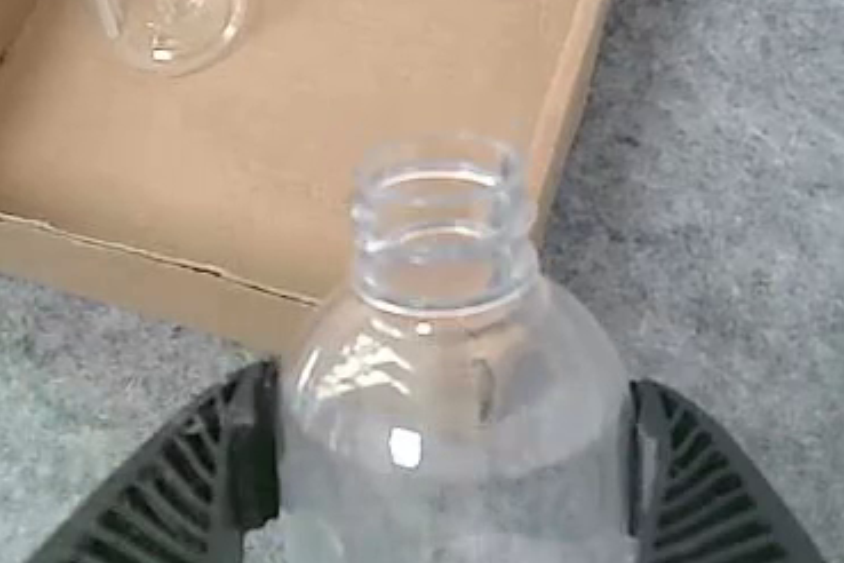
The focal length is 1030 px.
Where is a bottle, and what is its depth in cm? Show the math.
Pixel: (454, 497)
Endpoints: (280, 468), (625, 459)
Size in the image = sqrt((625 - 280)**2 + (468 - 459)**2) = 345 px
Real size ~ 4.4 cm
Distance from the camera = focal length * real size / size in the image = 1030 * 4.4 / 345 = 13.1 cm
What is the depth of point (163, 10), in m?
0.279
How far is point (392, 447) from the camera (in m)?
0.129
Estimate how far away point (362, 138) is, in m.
0.262
